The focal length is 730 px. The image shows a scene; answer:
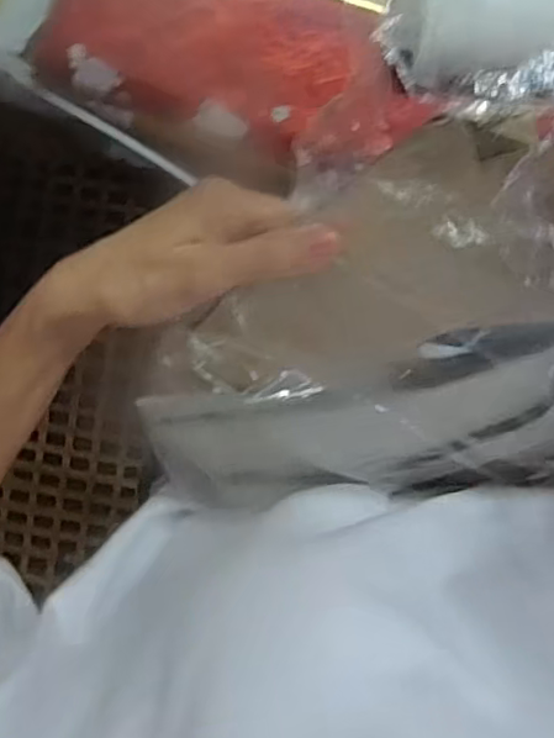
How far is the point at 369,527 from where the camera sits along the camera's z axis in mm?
351

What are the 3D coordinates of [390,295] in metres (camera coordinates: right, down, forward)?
(0.045, -0.032, 0.305)

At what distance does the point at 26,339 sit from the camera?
1.024 ft

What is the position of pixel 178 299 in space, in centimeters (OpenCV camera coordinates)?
(-4.1, -3.0, 29.6)

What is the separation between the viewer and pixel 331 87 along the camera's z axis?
0.430 metres

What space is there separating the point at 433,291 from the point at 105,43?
10.93 inches

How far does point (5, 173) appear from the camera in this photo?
105.1 cm

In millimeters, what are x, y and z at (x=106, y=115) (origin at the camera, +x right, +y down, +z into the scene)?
(-113, -170, 458)

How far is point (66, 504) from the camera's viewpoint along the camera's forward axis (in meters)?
1.180

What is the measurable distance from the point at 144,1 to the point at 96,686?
37.4 centimetres

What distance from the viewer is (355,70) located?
427mm

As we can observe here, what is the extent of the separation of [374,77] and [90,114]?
0.609 feet

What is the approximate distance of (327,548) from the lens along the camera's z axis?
1.078 feet

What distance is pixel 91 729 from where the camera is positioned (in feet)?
0.783

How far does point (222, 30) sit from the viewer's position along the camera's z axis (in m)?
0.427
